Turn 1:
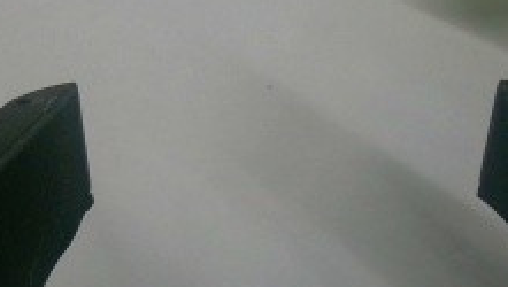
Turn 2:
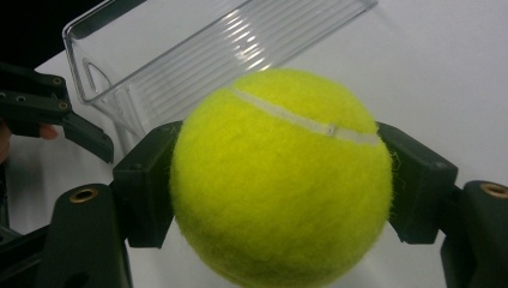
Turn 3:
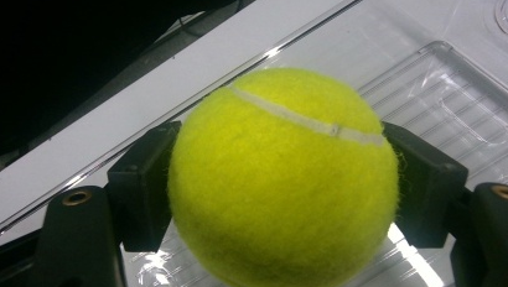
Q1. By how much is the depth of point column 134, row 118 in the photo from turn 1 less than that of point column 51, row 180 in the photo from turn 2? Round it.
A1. 8 centimetres.

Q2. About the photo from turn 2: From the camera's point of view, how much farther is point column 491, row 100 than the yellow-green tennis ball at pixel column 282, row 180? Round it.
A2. 12 centimetres.

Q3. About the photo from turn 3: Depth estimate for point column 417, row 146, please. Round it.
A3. 8 centimetres.

